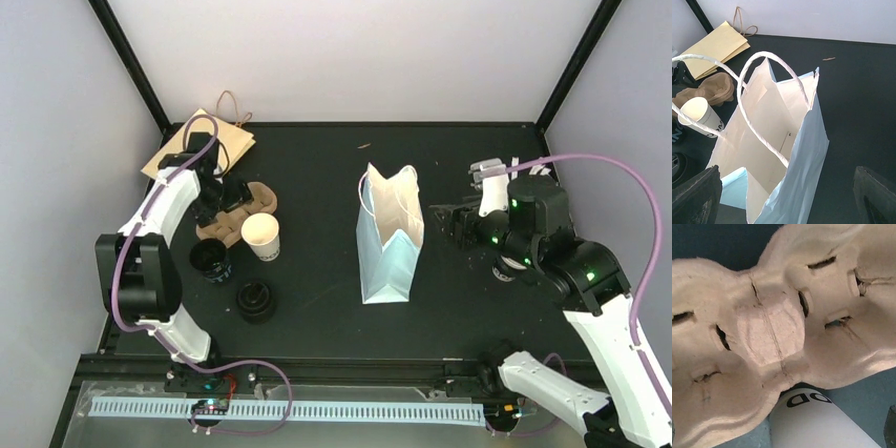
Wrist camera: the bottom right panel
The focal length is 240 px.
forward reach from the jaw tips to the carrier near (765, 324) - 4.5 cm
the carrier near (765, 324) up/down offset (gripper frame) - 2.3 cm up
